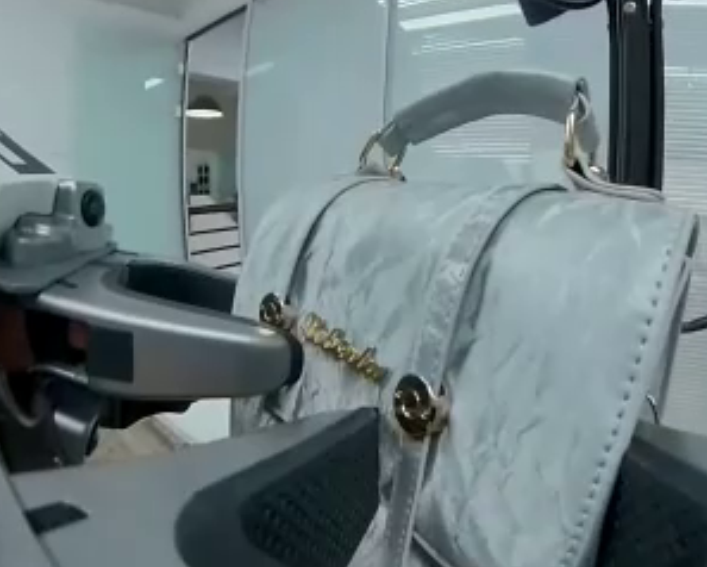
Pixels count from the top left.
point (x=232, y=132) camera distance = 99.5 inches
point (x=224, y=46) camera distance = 95.8 inches
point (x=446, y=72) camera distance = 52.4 inches
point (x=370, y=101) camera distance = 63.2 inches
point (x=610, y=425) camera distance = 2.2 inches
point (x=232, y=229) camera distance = 123.2 inches
